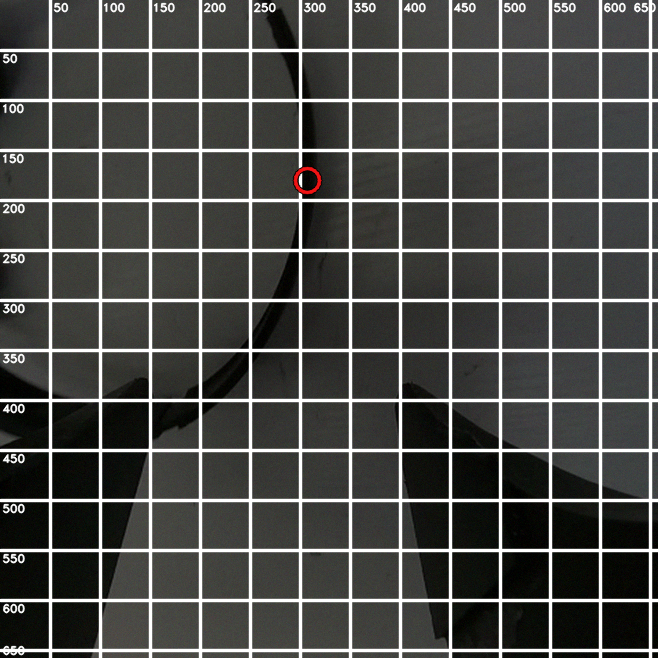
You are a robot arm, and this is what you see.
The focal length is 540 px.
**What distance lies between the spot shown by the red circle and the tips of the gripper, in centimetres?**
7.1

